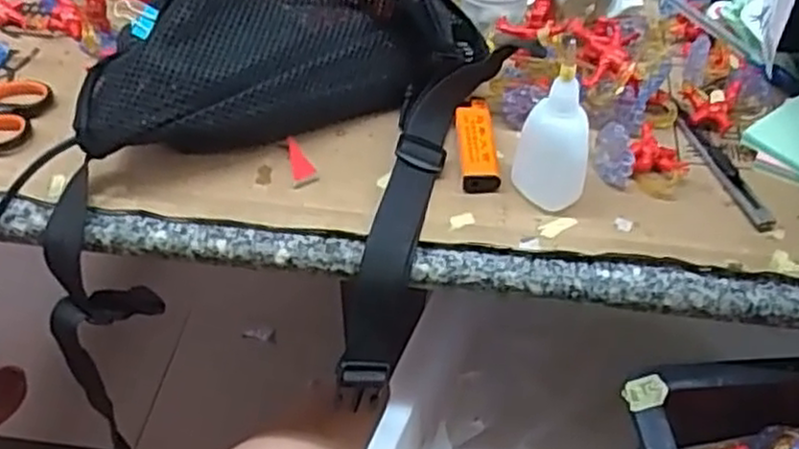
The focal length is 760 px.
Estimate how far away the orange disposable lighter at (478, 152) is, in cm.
48.0
